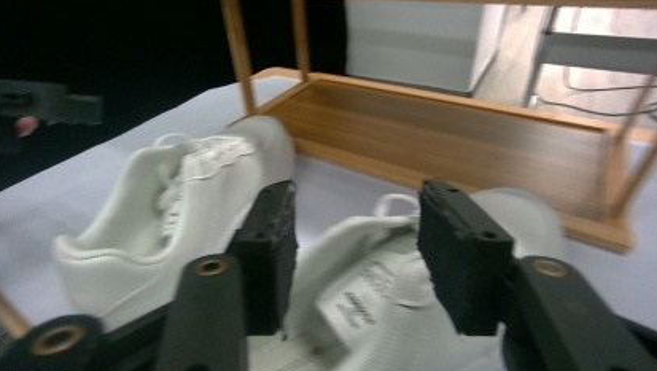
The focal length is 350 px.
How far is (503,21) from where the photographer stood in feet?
7.35

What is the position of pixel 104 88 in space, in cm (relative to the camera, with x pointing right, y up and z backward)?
(-74.0, 32.0, -113.6)

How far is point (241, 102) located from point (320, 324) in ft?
1.43

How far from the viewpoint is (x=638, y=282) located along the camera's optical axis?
0.27 meters

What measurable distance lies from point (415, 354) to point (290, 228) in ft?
0.35

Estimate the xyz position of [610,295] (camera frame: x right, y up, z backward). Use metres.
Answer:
(0.214, -0.083, -0.259)

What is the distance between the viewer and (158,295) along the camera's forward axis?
253 mm

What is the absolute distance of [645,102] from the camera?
371 mm

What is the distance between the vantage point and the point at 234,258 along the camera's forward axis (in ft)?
0.23

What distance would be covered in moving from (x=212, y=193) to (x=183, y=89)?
4.051 feet

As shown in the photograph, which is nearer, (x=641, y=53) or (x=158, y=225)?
(x=158, y=225)

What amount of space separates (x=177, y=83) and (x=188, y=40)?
6.55 inches

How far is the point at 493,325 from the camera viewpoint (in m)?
0.08

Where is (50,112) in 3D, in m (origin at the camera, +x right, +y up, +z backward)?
(-0.227, 0.060, -0.280)

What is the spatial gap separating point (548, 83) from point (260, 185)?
2244mm

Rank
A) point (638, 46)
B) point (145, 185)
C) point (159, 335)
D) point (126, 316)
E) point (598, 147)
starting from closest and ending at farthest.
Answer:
point (159, 335) → point (126, 316) → point (145, 185) → point (598, 147) → point (638, 46)

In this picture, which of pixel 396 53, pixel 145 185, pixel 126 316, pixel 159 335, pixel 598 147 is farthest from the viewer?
pixel 396 53

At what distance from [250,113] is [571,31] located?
1724 mm

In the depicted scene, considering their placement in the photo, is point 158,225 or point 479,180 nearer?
point 158,225

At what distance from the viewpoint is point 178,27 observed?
1264 millimetres

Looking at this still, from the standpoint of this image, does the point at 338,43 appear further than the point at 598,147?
Yes

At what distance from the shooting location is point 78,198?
39.9cm

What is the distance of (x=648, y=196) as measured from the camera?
0.34 m
